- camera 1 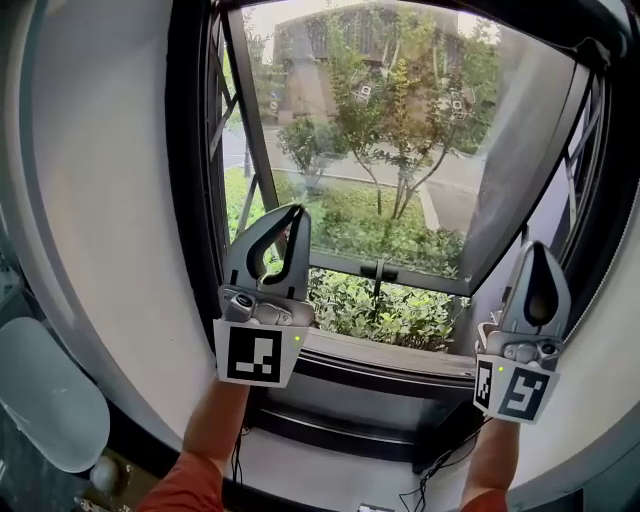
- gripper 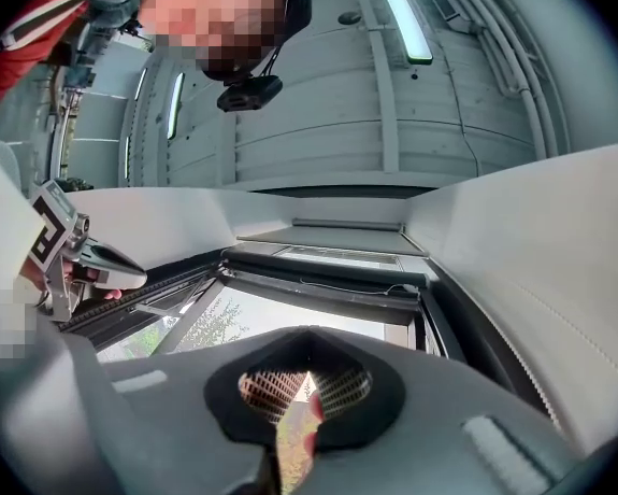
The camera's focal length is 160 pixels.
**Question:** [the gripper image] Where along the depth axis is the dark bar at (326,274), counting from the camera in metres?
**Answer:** 0.445 m

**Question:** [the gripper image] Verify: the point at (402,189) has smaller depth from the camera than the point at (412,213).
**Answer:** no

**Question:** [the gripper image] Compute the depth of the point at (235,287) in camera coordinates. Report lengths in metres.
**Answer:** 0.570 m

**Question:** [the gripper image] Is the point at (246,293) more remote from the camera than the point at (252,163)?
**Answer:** no

